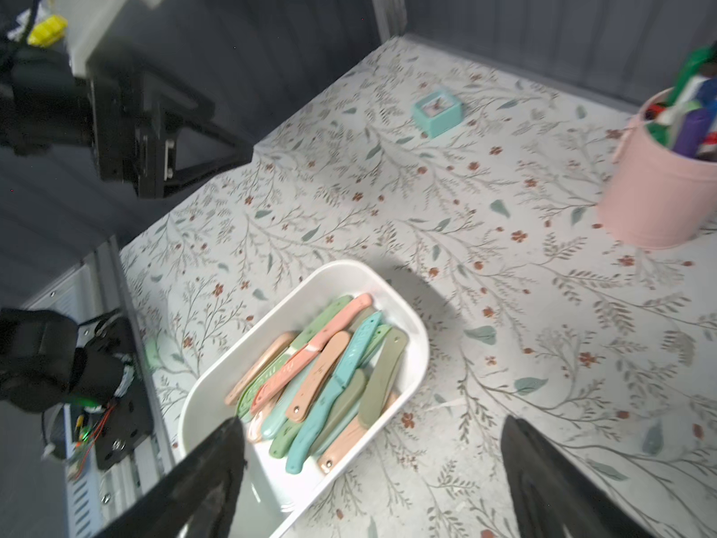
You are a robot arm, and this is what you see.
From the end effector fingertips to the knives @ <321, 375> it is 24.2 centimeters.
